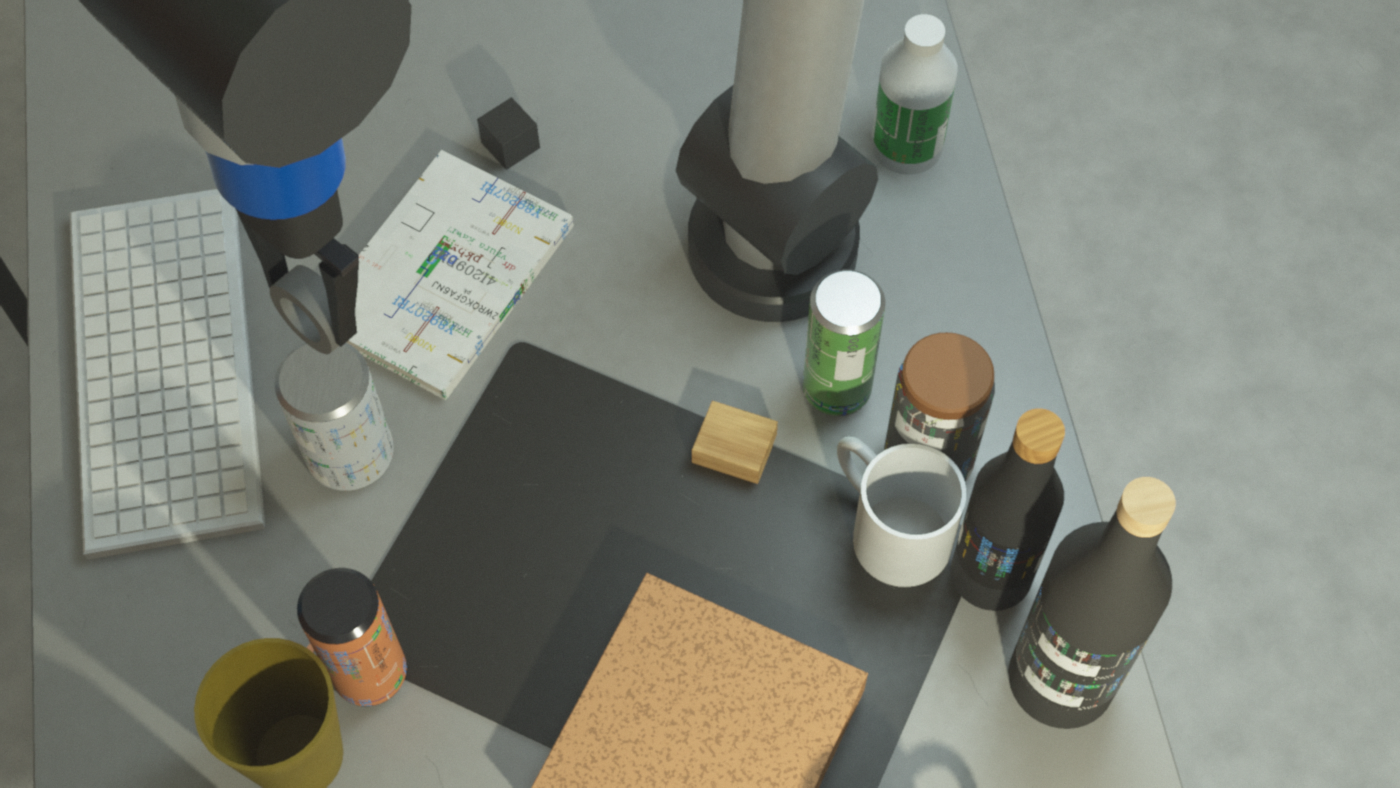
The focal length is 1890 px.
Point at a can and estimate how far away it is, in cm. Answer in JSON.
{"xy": [352, 636], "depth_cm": 121.3}
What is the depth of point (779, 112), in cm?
128.8
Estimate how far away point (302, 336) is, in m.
1.072
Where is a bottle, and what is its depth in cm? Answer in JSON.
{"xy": [914, 98], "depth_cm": 144.6}
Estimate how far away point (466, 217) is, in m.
1.501
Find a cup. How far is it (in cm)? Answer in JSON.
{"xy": [271, 715], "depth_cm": 131.0}
